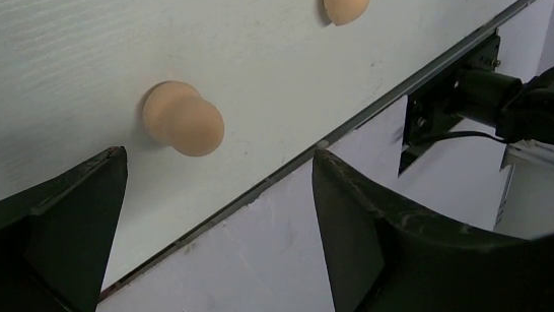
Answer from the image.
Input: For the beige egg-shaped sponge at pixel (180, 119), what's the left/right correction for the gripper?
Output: 0.9 inches to the left
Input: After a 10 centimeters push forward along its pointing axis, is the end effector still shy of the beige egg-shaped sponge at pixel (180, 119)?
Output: no
